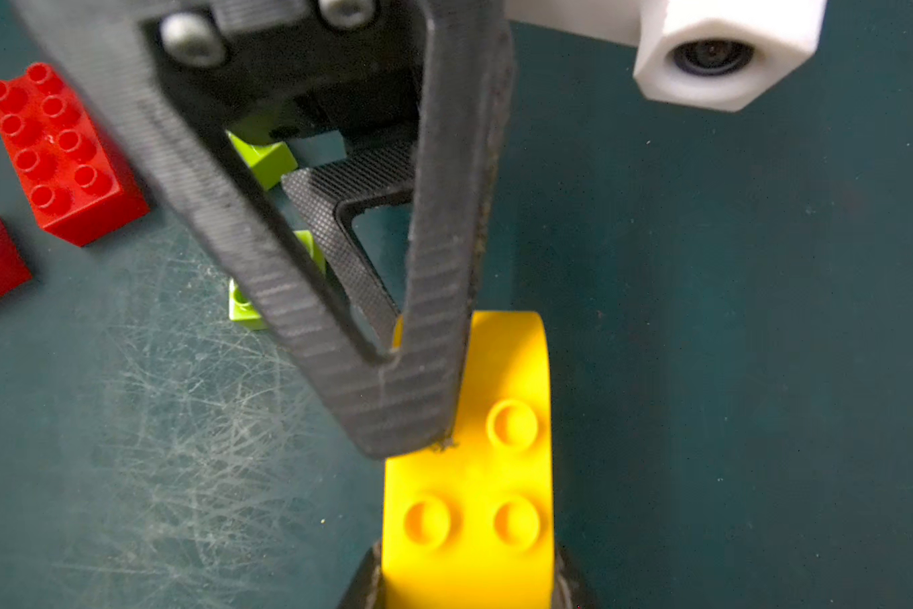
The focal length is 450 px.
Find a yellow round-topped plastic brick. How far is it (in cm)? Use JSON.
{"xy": [465, 491], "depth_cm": 8.5}
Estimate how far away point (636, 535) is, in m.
0.19
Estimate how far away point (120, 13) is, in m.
0.06
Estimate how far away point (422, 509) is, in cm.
8.5
